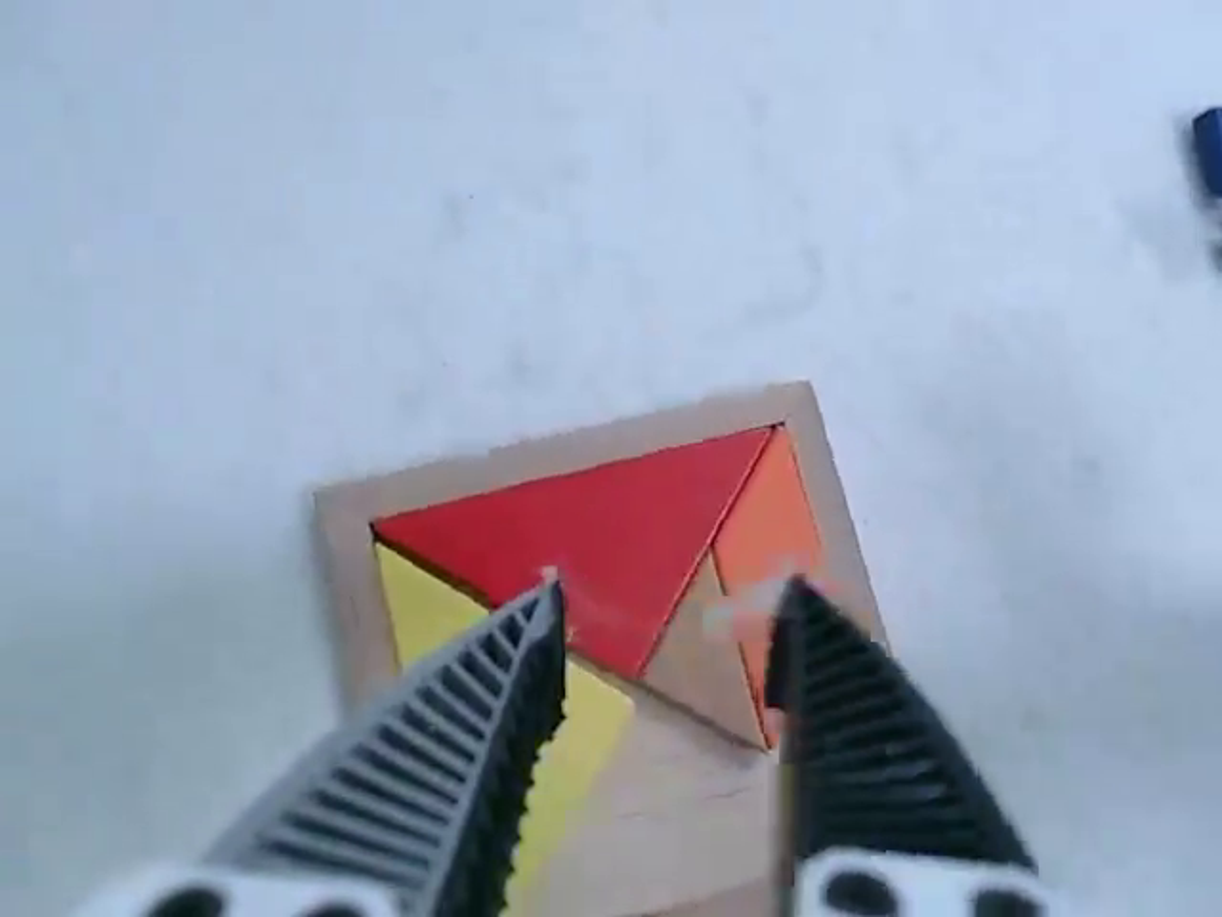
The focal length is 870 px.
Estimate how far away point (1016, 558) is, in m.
0.205
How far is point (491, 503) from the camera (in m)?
0.186
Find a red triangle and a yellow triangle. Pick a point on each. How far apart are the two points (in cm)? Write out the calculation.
Red triangle: pixel (625, 526), depth ~ 18.9 cm
Yellow triangle: pixel (430, 612), depth ~ 18.0 cm
Gap in the image plane ~ 4.4 cm
Depth gap = 18.9 - 18.0 = 0.9 cm
Straight-line distance = sqrt(gap in the image plane**2 + depth gap**2) = sqrt(4.4**2 + 0.9**2) = 4.5 cm
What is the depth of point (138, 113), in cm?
19.2
